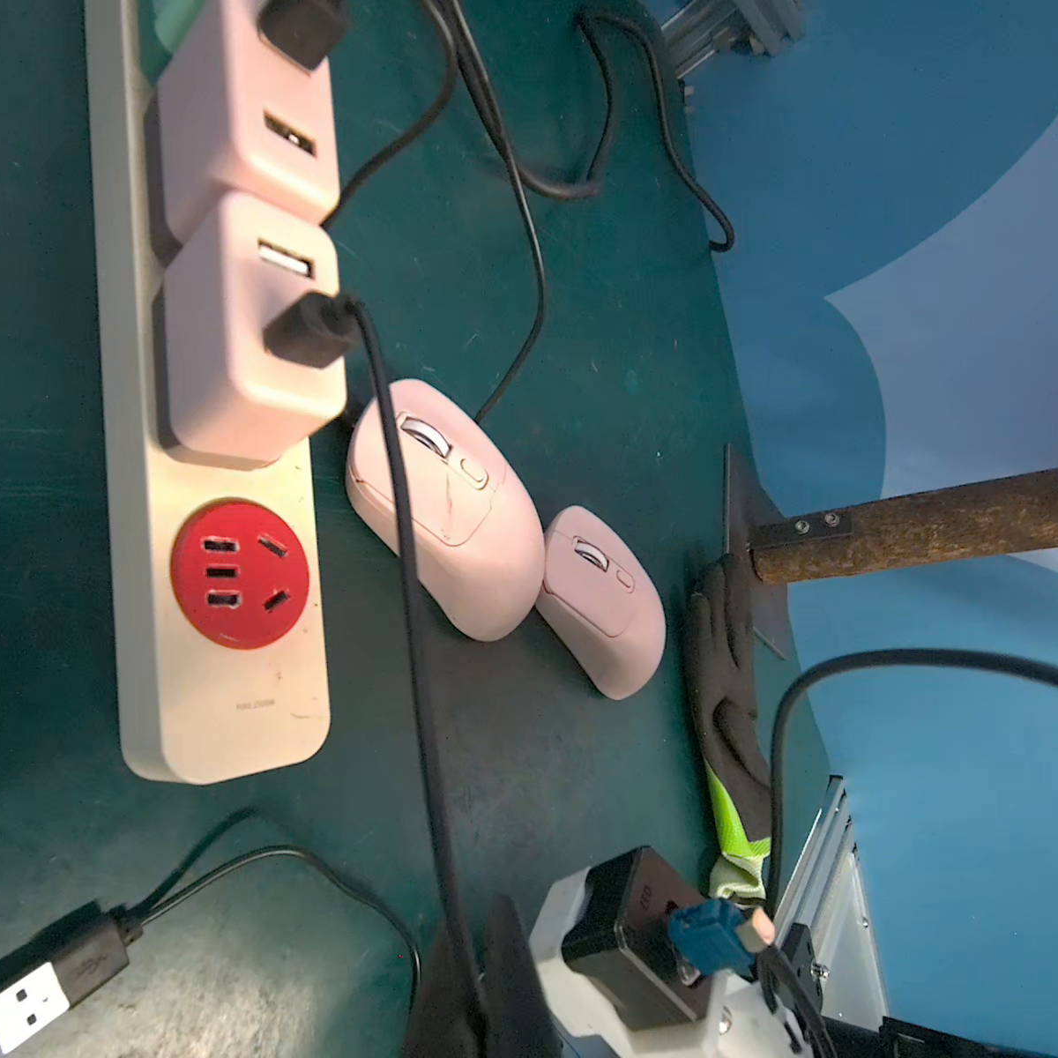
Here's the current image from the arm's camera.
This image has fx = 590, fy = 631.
What would you say the width of the red socket near column 237, row 574 is in cm? Return JSON.
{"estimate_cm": 3.2}
When you look at this picture and think about how far things are from the camera, which would you say is nearer, the pink charger block near column 244, row 339 or the red socket near column 237, row 574? Return JSON.
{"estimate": "pink charger block"}
For this image, determine the depth of the loose USB connector near column 53, row 977. Measure in cm. Return JSON.
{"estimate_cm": 13.4}
Find the distance between the USB plug near column 305, row 329 and the pink charger block near column 244, row 339. Measure in cm. Return JSON.
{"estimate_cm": 1.3}
